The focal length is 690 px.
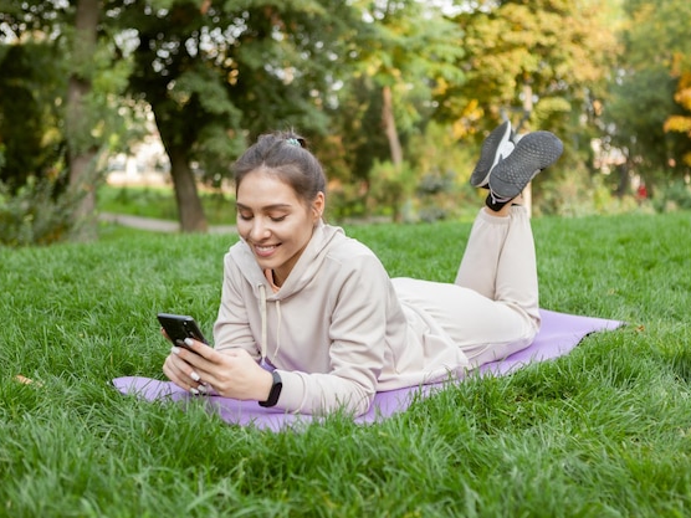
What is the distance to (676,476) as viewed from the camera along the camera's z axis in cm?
188

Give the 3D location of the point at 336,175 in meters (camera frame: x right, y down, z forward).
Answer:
(-0.33, -2.96, 24.61)

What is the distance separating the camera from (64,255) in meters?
5.81

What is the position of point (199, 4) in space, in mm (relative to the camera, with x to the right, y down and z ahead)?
(-2576, -4498, 12280)

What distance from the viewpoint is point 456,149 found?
81.1 feet

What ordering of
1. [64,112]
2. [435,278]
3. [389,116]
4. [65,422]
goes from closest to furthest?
[65,422] → [435,278] → [64,112] → [389,116]

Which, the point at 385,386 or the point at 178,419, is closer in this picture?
the point at 178,419

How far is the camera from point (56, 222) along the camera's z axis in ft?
31.6

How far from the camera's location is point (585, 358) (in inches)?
113

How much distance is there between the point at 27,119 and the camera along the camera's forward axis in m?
15.2

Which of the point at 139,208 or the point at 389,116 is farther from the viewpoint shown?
the point at 139,208

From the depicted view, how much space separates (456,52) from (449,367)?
16638mm

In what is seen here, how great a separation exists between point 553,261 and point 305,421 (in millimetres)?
3749

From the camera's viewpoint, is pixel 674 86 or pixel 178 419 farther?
pixel 674 86

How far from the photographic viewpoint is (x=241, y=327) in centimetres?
280

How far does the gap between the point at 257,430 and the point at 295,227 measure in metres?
0.71

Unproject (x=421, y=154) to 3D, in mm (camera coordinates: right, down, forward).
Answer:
(2814, -3840, 25374)

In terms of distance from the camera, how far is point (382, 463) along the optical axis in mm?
1976

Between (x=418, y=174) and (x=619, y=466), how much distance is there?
877 inches

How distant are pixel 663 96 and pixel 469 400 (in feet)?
91.9

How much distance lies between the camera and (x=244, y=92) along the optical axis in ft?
50.8

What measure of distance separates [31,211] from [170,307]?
6.48m

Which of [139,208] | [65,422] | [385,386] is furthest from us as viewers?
[139,208]
